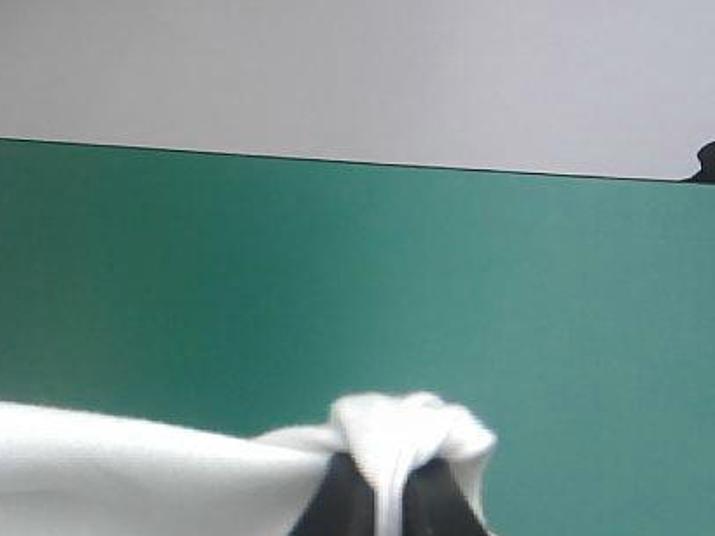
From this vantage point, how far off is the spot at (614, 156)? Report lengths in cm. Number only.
160.5
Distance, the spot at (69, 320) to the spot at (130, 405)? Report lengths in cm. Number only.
9.0
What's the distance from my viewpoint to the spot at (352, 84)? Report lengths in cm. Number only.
180.2
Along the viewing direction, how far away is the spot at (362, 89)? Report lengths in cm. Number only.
179.2
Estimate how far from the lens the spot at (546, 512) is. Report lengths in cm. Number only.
51.4
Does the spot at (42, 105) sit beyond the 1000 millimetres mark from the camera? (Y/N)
Y
